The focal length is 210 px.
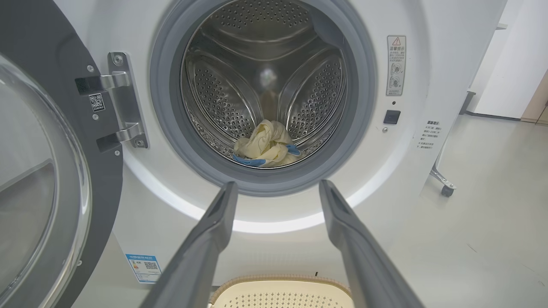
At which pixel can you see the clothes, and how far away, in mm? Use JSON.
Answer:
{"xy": [267, 147], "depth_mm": 500}

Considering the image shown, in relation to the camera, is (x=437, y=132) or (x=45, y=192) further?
(x=437, y=132)

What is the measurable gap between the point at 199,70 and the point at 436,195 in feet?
3.363

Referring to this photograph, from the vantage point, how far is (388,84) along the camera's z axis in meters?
0.276

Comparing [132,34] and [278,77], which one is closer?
[132,34]

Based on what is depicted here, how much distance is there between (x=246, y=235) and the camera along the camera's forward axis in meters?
0.385

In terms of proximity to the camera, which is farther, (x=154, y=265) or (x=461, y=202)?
(x=461, y=202)

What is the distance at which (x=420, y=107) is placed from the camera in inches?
11.06

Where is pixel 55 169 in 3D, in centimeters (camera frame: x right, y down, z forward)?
(-20.0, 1.8, 18.5)

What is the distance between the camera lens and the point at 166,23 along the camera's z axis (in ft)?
0.774

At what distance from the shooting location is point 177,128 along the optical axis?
29.7cm

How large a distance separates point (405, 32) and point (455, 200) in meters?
0.927

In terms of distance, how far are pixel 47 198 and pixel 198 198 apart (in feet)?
0.650

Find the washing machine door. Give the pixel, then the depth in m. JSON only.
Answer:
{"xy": [47, 179], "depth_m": 0.180}

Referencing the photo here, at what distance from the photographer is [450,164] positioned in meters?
1.124

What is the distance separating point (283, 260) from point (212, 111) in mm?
376

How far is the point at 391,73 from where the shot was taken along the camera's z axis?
26.9cm

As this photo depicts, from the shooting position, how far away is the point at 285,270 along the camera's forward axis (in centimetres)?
44.4

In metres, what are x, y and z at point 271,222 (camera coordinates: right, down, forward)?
(-0.003, 0.136, 0.389)
